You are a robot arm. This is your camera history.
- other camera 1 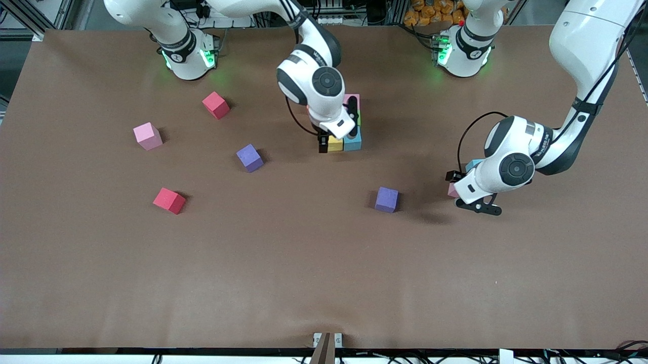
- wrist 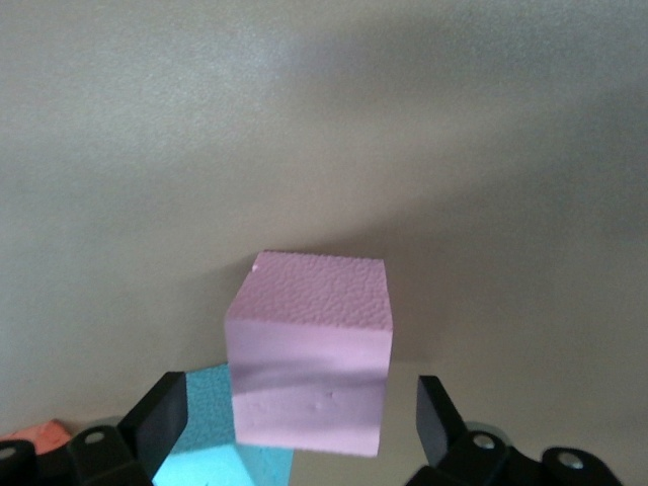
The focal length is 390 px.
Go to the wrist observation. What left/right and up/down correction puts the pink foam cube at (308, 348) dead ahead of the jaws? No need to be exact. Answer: right 0 inches; up 1 inch
